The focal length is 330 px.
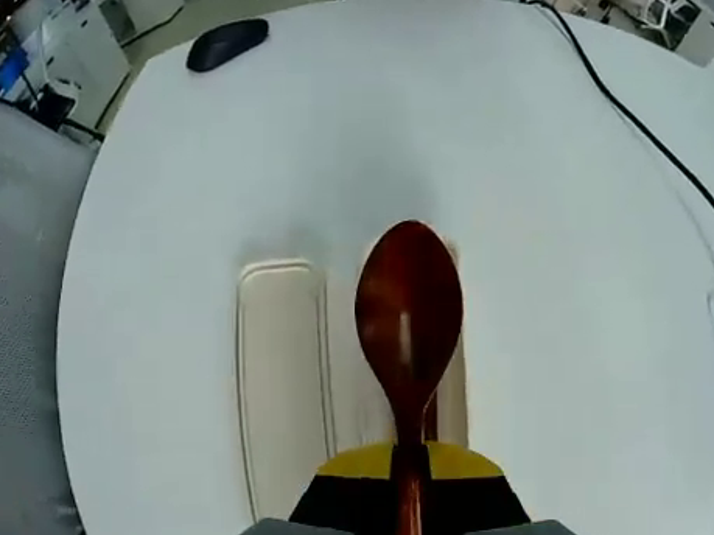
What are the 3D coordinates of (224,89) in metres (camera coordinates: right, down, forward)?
(-0.135, -0.176, 0.273)

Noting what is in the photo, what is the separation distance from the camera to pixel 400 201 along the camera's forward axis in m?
0.204

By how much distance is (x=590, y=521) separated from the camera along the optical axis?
0.117m

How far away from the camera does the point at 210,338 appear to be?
18.5 cm

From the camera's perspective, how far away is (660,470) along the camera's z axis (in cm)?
11.7

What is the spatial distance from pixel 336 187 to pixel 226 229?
7.9 cm

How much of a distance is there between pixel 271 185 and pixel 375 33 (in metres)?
0.215

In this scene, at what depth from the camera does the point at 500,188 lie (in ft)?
0.661

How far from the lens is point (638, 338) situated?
154mm

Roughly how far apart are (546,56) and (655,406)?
352 millimetres

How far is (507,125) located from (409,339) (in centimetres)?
20.1

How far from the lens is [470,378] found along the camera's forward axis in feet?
0.529

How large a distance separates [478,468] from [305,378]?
0.367 ft

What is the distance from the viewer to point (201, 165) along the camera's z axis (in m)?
0.236

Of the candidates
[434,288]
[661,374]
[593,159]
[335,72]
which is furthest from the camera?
[335,72]

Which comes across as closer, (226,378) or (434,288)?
(434,288)

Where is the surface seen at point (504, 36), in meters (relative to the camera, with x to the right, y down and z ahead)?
(0.152, -0.267, 0.276)

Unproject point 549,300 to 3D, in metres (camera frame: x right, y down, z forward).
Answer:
(0.114, 0.018, 0.171)

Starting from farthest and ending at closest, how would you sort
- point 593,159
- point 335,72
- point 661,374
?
point 335,72 → point 593,159 → point 661,374

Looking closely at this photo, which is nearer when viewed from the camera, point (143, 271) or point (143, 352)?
point (143, 352)

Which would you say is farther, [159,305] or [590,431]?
[159,305]

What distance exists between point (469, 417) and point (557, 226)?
0.447 ft

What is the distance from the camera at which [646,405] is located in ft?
0.451
